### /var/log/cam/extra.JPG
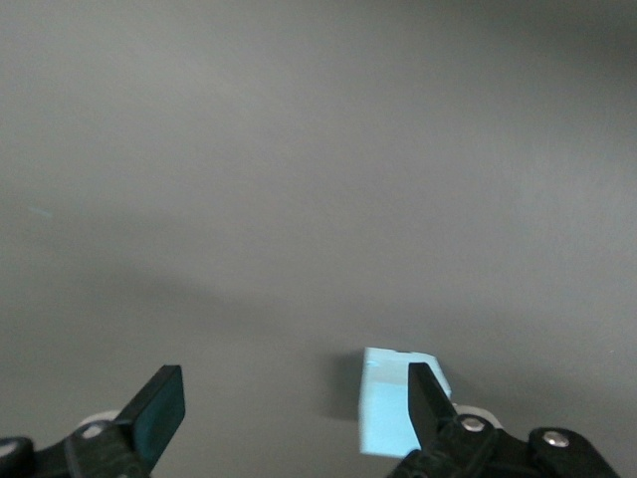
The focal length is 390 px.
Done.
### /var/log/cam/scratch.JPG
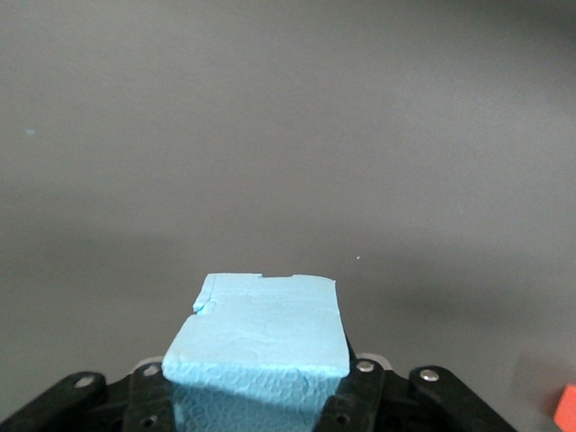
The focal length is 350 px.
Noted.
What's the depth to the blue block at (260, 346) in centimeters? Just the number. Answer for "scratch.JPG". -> 12.3
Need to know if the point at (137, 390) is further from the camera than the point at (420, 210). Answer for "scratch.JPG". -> No
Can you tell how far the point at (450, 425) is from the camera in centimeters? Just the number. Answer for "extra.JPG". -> 10.8
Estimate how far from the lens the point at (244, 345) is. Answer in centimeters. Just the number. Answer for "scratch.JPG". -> 12.3
